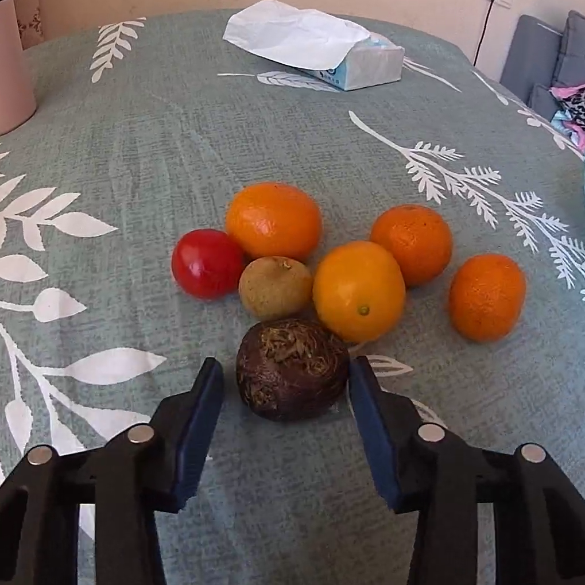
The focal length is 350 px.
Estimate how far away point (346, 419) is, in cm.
12.1
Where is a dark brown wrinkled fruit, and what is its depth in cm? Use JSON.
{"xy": [293, 376], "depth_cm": 11.0}
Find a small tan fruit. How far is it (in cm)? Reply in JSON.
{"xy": [275, 287], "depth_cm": 13.0}
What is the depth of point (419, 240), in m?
0.141
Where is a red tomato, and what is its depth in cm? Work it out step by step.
Location: (206, 263)
Edge pixels: (194, 297), (219, 230)
Apparent span = √((219 - 194)² + (297 - 230)²) = 72 px
True span ≈ 2.9 cm
Depth = focal length × true span / apparent span = 350 × 2.9 / 72 = 14.1 cm
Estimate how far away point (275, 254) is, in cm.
14.6
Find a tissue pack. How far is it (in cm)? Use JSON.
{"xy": [318, 46], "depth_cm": 25.3}
